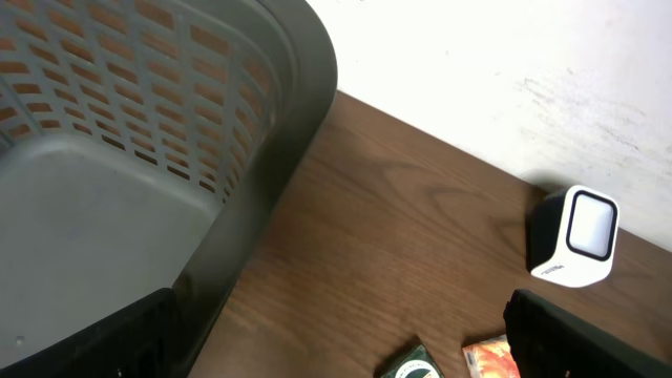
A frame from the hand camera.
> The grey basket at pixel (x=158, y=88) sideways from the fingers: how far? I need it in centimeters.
13.4cm to the left.
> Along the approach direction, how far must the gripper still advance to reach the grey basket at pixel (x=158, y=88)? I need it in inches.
7.4in.
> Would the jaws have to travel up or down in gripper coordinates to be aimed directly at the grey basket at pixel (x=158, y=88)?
Up.
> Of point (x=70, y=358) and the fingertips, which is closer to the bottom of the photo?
Point (x=70, y=358).
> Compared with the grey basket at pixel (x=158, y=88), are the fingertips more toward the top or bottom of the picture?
Bottom.
